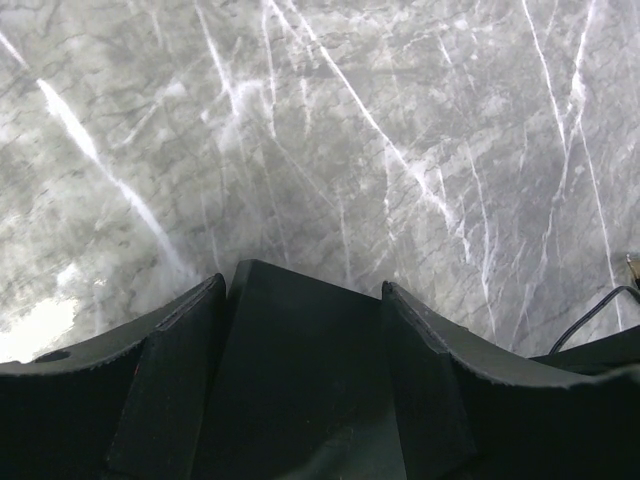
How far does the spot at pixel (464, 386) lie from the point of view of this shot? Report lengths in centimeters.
6.5
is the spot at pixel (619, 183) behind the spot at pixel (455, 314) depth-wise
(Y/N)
Y
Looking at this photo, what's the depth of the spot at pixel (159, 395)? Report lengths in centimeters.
9.0
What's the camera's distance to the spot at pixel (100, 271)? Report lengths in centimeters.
13.9
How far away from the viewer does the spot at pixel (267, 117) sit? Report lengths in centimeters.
16.7
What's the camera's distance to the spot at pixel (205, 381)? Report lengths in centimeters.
12.5
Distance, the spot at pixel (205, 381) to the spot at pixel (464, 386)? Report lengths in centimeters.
8.8
